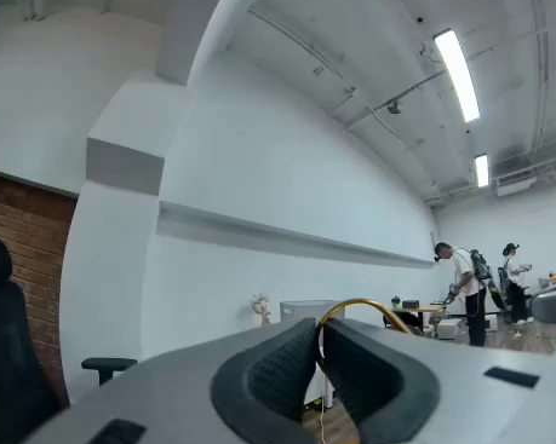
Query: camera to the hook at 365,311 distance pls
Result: 174 centimeters
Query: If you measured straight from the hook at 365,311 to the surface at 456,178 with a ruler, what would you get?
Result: 394 centimeters
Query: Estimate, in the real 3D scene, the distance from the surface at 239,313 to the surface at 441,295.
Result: 502 centimeters
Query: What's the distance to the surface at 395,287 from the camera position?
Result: 220 centimeters
